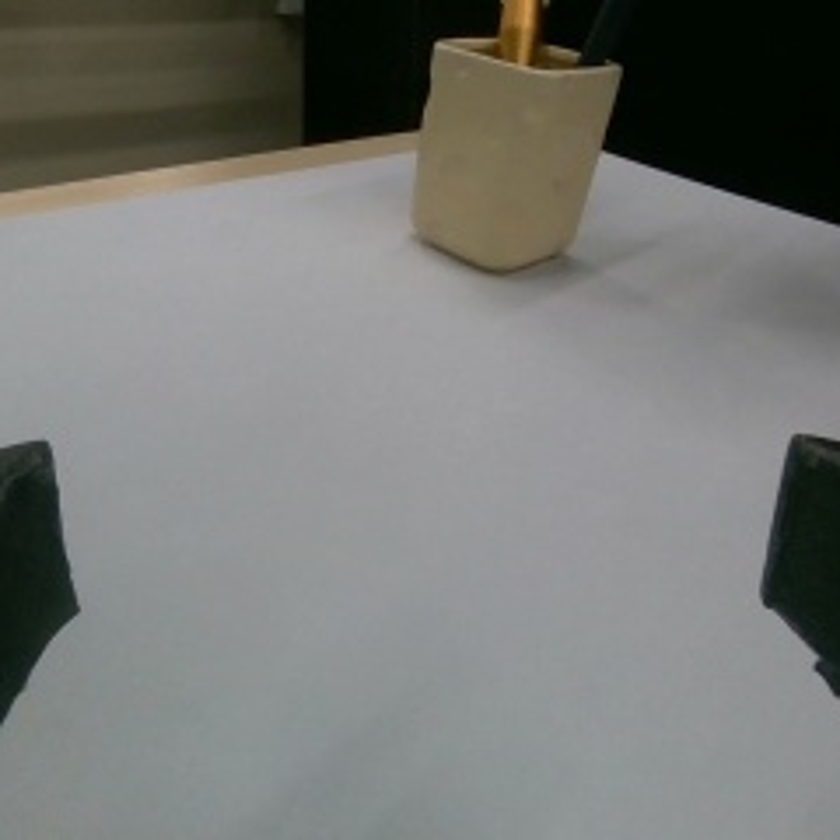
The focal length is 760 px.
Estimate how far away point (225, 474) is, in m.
0.27
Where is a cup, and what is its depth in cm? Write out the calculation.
Location: (512, 152)
Edge pixels: (477, 264), (526, 67)
Span in the image = sqrt((526 - 477)^2 + (264 - 67)^2) = 203 px
Real span: about 10.3 cm
Distance = focal length * real span / span in the image = 760 * 10.3 / 203 = 38.6 cm
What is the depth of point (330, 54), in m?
1.37
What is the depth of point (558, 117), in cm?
38.0
